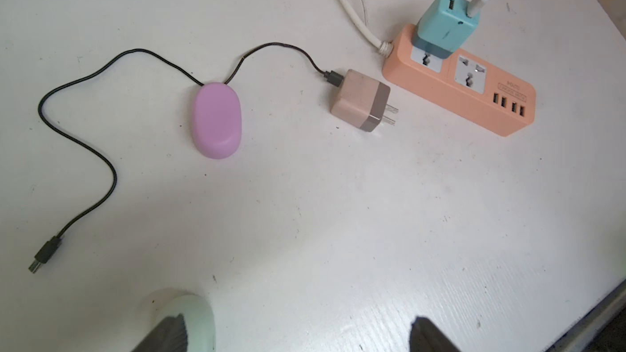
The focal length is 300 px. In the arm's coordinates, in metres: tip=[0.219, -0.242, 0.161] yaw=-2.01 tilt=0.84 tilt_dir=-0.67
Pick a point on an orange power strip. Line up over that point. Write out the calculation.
Orange power strip: pixel (463, 83)
Where the gripper would land: (250, 299)
Error right in the picture ~ 0.197 m
Error up in the picture ~ 0.184 m
Picture right, in the arm's axes = (cos(yaw), sin(yaw)) = (cos(-2.01), sin(-2.01)) = (-0.425, -0.905)
Picture up, in the arm's axes = (-sin(yaw), cos(yaw)) = (0.905, -0.425)
Move = error right * picture right + error up * picture up = 0.197 * (-0.425, -0.905) + 0.184 * (0.905, -0.425) = (0.083, -0.256) m
Target = tip + move = (0.219, -0.242) + (0.083, -0.256) = (0.302, -0.498) m
Distance to move = sqrt(0.083**2 + (-0.256)**2) = 0.269 m
Lined up before the move (within 0.02 m)? 0.269 >= 0.02, so no
